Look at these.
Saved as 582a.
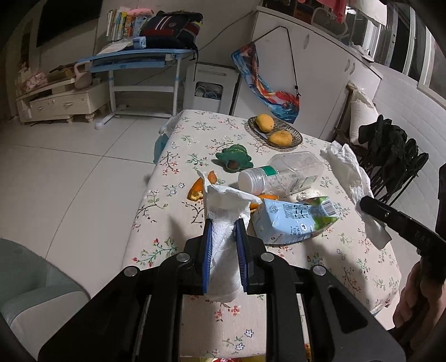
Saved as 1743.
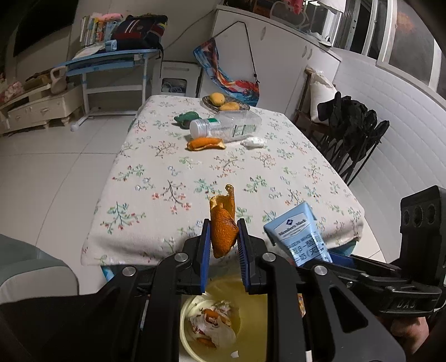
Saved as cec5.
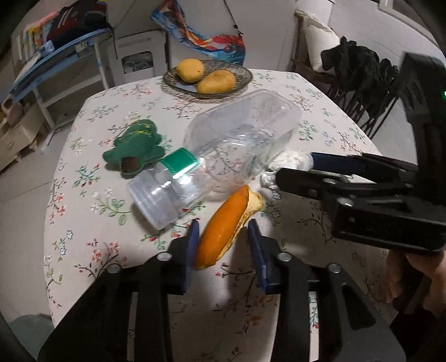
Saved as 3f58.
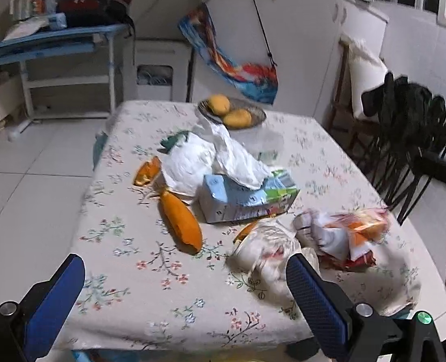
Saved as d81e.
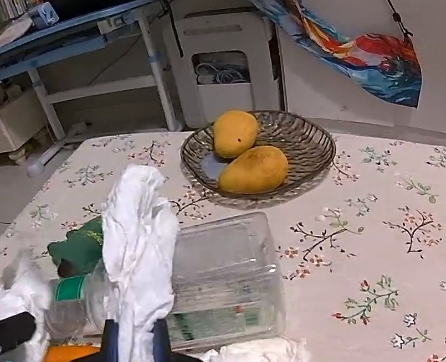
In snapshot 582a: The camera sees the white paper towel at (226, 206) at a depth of 13 centimeters.
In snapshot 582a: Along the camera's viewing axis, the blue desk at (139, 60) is 75 centimeters out.
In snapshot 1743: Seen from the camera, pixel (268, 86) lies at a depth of 123 centimeters.
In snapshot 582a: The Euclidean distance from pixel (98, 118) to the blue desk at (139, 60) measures 72 centimeters.
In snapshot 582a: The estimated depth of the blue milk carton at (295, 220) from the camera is 19 centimeters.
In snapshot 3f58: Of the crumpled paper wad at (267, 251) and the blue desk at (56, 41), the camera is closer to the crumpled paper wad.
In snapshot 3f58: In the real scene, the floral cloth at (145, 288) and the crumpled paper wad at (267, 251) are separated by 13 centimeters, point to point.
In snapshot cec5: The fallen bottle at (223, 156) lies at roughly 11 centimeters from the camera.
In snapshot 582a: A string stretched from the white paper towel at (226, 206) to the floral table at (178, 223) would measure 10 centimeters.
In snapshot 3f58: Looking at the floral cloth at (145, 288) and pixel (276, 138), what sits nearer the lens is the floral cloth at (145, 288).
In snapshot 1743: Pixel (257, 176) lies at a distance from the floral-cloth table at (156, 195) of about 17 centimeters.
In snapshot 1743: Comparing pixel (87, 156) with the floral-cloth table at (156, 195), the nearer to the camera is the floral-cloth table at (156, 195).
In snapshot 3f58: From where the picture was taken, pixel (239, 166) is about 30 centimeters away.
